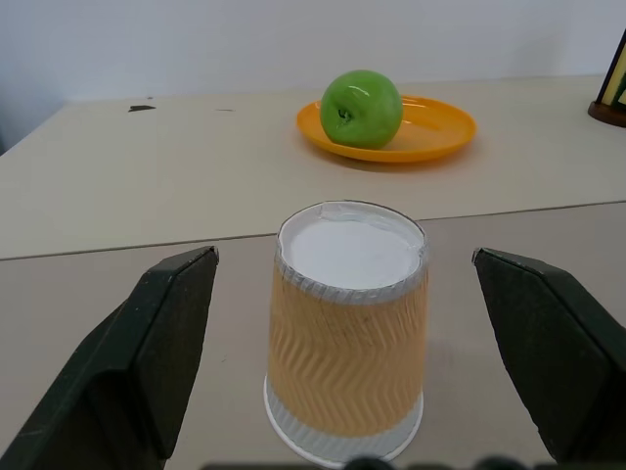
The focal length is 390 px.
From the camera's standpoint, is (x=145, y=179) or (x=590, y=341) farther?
(x=145, y=179)

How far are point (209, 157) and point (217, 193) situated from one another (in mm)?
82

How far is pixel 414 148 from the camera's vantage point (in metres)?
0.40

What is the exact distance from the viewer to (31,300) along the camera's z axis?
8.97 inches

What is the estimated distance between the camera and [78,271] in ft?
0.82

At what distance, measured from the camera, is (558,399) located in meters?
0.07

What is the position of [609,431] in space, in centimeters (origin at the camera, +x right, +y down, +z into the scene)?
(4.8, 3.1, 6.2)

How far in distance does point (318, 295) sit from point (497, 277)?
0.05 m

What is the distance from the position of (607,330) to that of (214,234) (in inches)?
9.88

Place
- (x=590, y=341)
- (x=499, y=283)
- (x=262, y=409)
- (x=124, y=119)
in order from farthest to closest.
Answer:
(x=124, y=119) → (x=262, y=409) → (x=499, y=283) → (x=590, y=341)

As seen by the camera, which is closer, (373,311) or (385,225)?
(373,311)

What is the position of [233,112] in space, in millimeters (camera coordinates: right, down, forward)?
(-109, -170, 527)

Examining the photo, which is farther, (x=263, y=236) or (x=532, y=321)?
(x=263, y=236)

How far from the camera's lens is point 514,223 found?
0.956 ft

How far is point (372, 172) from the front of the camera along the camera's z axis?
1.193ft

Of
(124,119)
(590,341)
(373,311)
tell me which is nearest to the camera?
(590,341)

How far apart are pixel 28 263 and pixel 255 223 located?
155mm

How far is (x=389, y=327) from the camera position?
0.12 m

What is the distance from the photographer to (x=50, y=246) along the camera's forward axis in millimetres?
273

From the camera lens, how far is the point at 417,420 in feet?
0.53

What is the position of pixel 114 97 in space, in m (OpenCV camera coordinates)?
(-0.301, -0.212, 0.580)

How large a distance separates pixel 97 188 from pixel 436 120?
37.2cm

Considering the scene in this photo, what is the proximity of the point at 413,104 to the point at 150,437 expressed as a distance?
19.27 inches
